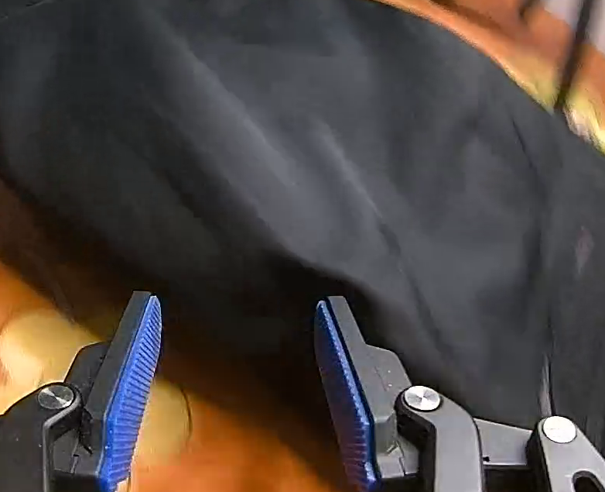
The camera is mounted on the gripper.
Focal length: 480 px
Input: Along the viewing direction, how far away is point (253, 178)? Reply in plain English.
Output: Point (253, 178) sits about 13.7 cm away.
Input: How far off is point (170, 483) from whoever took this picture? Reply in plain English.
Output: It's about 12.9 cm away.
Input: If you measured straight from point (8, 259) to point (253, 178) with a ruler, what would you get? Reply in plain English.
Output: Around 9.5 cm.
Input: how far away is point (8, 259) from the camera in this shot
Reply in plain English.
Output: Estimated at 14.8 cm.
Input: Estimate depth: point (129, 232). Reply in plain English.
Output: Point (129, 232) sits about 13.6 cm away.
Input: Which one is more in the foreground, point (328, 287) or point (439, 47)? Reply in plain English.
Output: The nearer one is point (328, 287).
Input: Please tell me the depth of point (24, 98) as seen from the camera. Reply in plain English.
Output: Maybe 14.0 cm.
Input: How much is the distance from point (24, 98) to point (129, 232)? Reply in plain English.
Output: Straight line: 6.4 cm.
